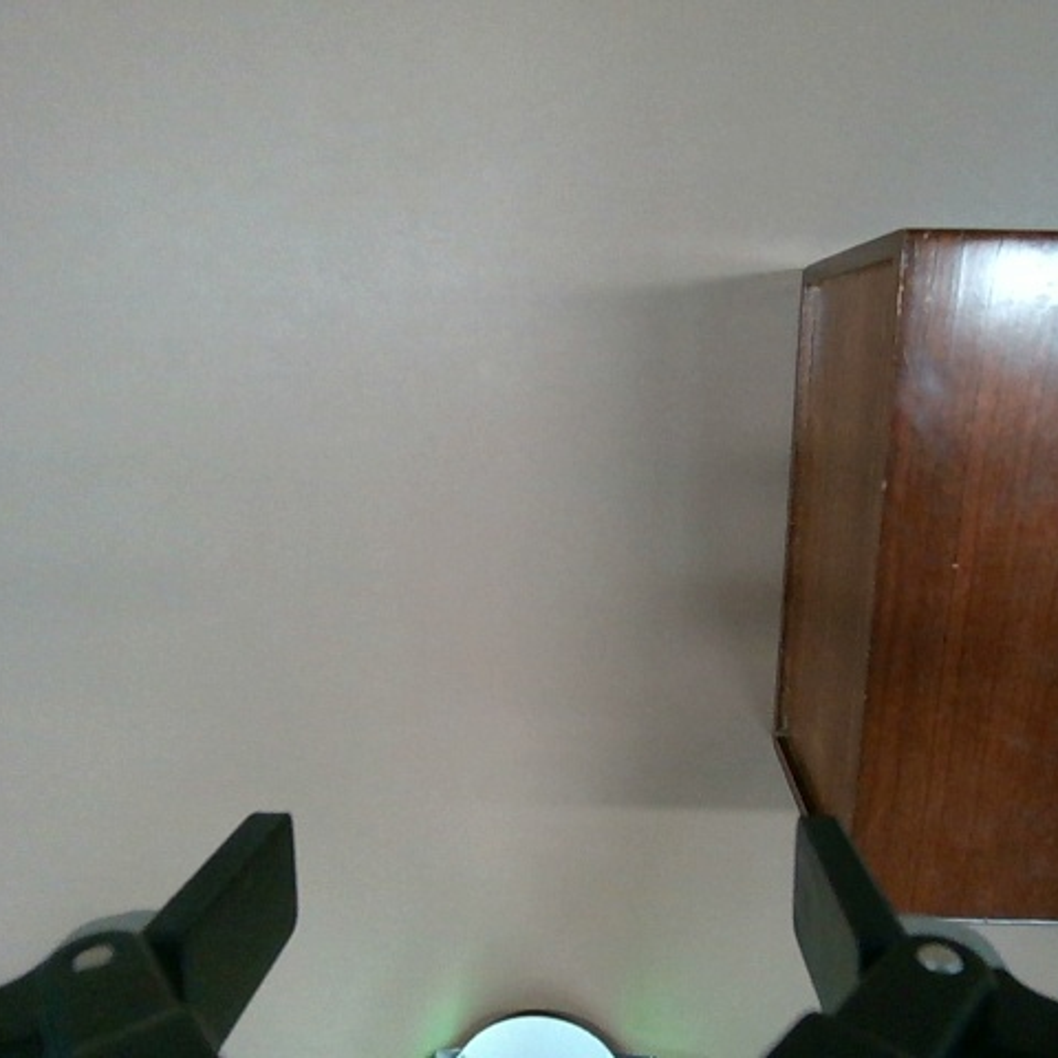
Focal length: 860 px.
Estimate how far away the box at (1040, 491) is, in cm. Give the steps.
Real span ~ 34.0 cm
Endpoints: (1032, 918), (1046, 235)
Span in the image = sqrt((1046 - 1032)**2 + (918 - 235)**2) = 683 px
Distance = focal length * real span / span in the image = 860 * 34.0 / 683 = 42.8 cm
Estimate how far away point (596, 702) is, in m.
0.649
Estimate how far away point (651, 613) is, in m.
0.633
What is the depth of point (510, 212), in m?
0.574
